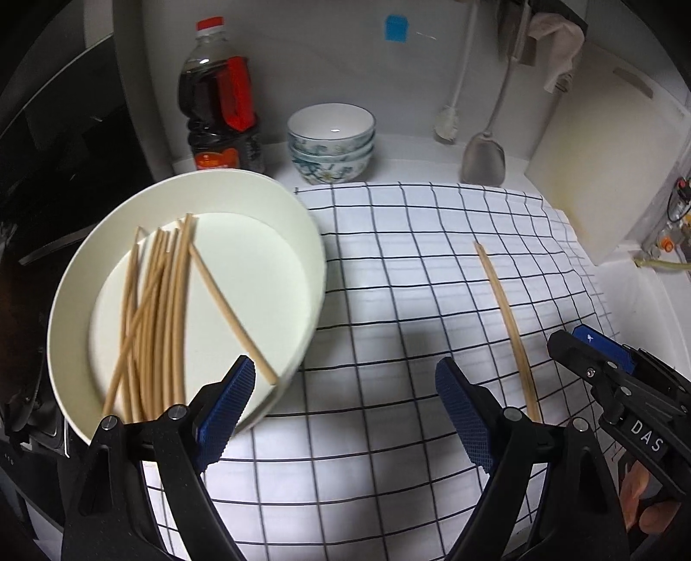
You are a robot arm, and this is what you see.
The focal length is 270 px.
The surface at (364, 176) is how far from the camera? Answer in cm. It's 38.5 centimeters away.
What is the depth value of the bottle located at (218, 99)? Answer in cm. 22.0 centimeters, roughly.
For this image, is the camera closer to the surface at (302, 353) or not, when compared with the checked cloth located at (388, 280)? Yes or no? yes
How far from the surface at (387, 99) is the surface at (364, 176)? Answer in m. Approximately 0.140 meters.
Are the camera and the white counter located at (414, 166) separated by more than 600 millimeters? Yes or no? no
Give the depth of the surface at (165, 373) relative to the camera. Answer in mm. It's about 176 millimeters away.
